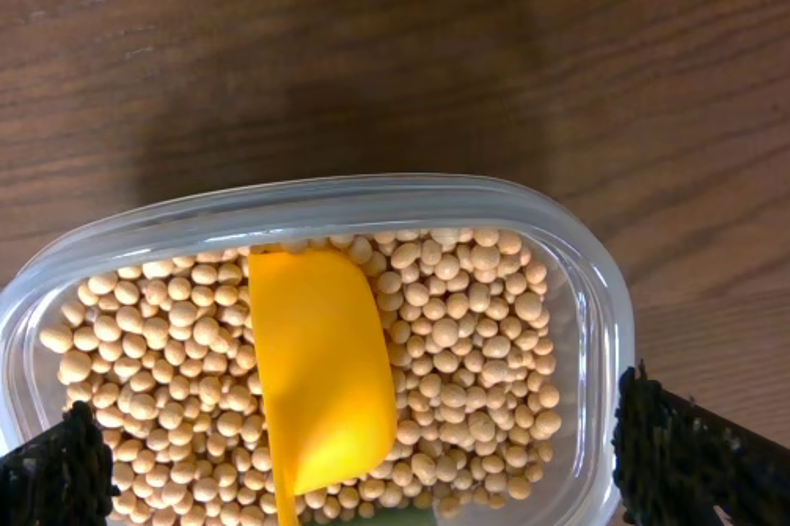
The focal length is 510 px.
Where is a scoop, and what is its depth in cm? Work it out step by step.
Position in the image: (319, 336)
Edge pixels: (262, 400), (392, 382)
Size in pixels = √((392 - 262)² + (400 - 382)²) = 131 px
Physical size ≈ 3.4 cm
Distance from the camera = focal length × physical size / size in pixels = 510 × 3.4 / 131 = 13.2 cm
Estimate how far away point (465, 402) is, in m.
0.147
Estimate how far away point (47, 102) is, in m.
0.172
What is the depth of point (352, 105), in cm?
17.5
